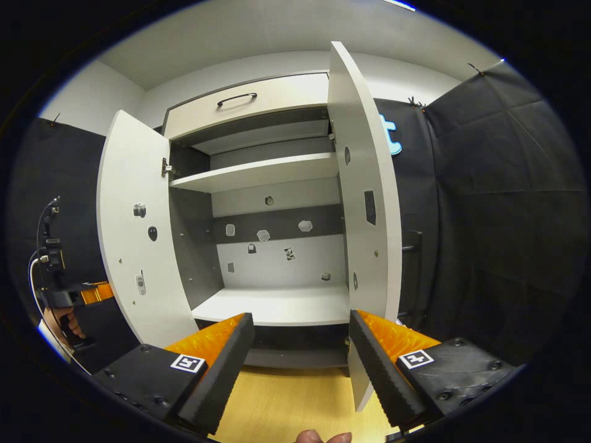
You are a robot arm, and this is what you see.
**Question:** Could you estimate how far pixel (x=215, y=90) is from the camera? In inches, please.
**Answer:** Estimated at 16.9 in.

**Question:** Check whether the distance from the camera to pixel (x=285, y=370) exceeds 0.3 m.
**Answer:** Yes.

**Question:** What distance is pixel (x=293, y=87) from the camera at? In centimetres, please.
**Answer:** I'd say 41.1 cm.

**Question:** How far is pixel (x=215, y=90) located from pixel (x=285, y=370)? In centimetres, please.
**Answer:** approx 109.6 cm

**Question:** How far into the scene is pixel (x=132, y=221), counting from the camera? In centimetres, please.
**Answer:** Roughly 30.8 cm.

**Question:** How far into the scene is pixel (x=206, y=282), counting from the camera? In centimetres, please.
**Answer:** About 62.2 cm.

